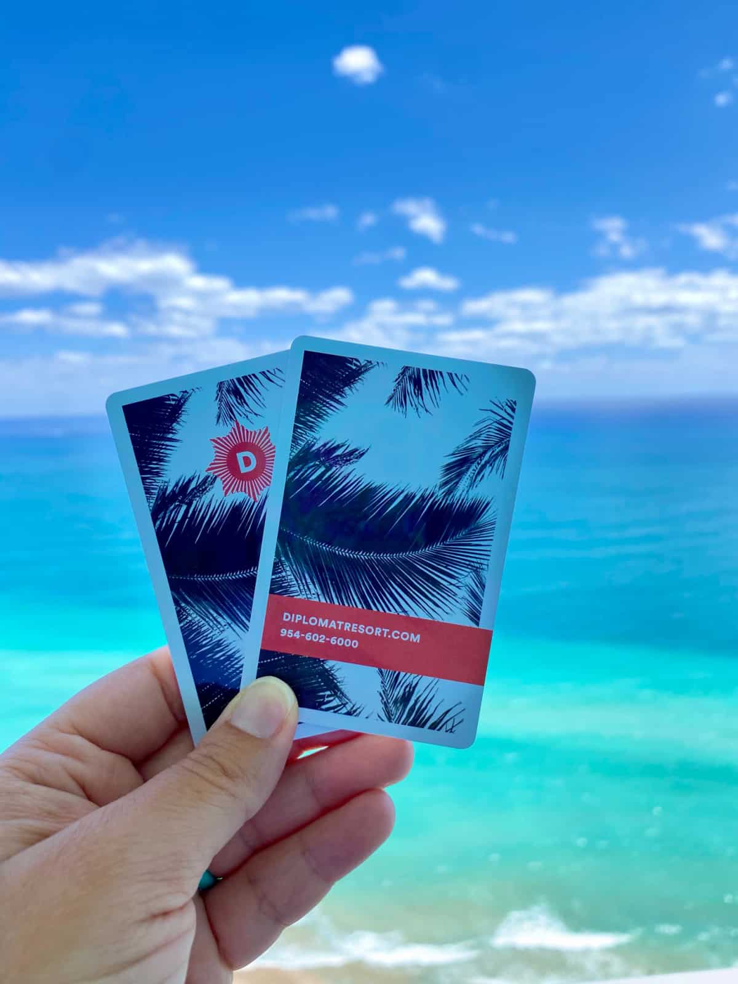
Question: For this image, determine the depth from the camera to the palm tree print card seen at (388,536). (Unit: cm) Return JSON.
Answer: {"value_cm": 23.3}

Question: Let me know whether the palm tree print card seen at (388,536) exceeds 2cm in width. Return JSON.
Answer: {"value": true}

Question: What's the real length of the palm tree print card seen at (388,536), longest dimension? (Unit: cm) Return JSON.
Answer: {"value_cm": 8.5}

